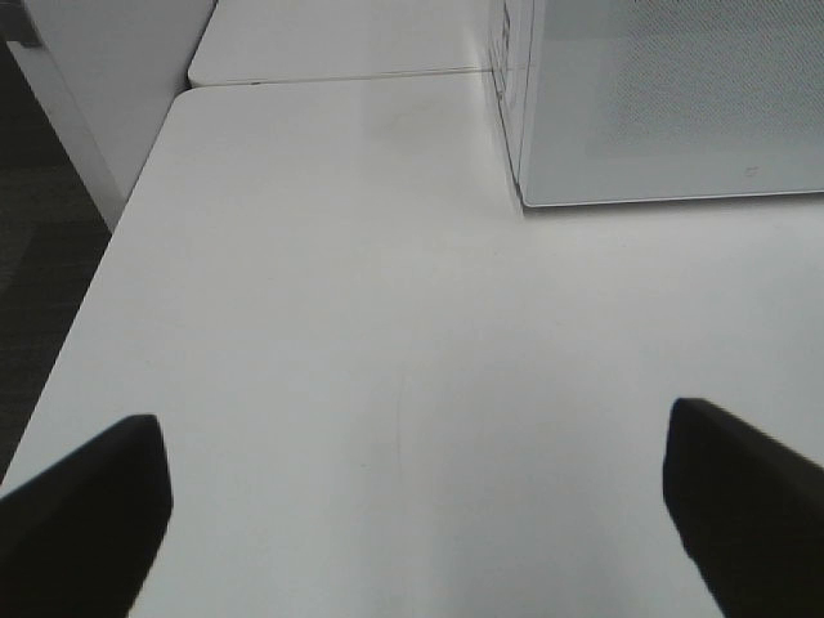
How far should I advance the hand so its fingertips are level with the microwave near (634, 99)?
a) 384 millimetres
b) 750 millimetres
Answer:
a
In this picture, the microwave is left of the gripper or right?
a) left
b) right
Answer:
b
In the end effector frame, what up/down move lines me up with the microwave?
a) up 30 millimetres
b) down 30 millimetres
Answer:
a
